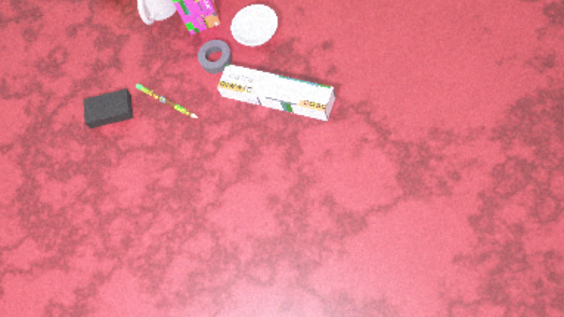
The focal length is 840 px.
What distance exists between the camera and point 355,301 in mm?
1295

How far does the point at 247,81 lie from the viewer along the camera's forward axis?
1.440 m

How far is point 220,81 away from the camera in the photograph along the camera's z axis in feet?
4.758

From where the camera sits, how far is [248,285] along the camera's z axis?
4.380ft

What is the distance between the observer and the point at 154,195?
1.428 meters

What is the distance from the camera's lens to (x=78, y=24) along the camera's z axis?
160.6cm
